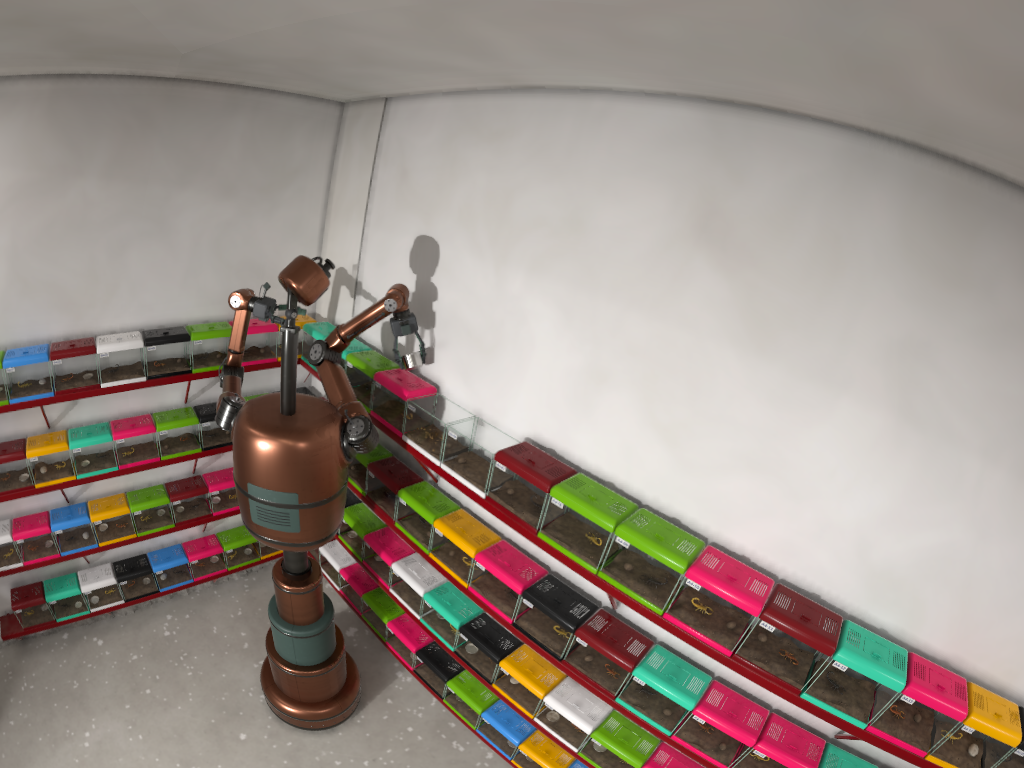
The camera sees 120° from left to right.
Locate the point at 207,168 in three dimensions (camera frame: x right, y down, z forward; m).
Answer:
(-1.353, -0.958, 1.731)

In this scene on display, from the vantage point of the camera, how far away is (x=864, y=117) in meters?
0.737

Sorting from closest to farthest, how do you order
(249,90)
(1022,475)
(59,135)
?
1. (1022,475)
2. (59,135)
3. (249,90)

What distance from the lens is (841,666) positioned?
843 mm

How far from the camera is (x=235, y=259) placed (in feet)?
6.619

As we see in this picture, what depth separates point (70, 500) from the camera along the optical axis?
65.73 inches

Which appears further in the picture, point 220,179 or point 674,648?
point 220,179

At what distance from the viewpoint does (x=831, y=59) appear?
56.9cm

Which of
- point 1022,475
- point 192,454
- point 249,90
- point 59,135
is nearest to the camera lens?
point 1022,475

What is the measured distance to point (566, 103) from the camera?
131.8 centimetres

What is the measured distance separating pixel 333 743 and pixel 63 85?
123.40 inches

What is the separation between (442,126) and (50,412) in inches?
84.25

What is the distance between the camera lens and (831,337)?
0.959m

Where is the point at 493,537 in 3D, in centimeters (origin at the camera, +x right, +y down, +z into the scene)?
(-6.8, 56.3, 173.3)

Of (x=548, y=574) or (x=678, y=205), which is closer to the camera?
(x=678, y=205)

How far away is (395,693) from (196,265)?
2363 mm

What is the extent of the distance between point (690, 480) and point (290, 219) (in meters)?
2.115

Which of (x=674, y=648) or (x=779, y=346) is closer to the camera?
(x=779, y=346)

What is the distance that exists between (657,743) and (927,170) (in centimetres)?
190.6

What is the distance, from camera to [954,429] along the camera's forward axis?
2.543ft

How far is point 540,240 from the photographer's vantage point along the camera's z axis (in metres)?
1.467

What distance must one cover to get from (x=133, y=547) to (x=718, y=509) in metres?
2.815

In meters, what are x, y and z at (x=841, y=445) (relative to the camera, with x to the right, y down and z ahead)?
(0.781, 0.146, 0.970)
